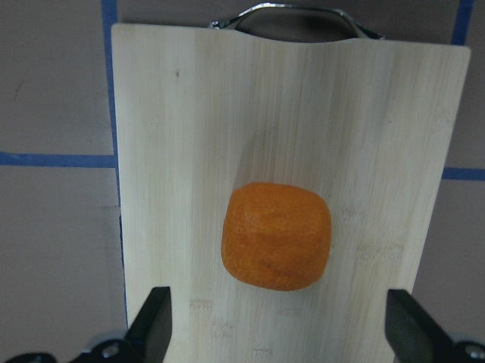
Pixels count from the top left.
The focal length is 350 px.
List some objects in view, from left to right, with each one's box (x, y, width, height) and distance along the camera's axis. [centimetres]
1. wooden cutting board: [112, 24, 358, 339]; 24.3 cm
2. orange fruit: [221, 182, 110, 109]; 19.9 cm

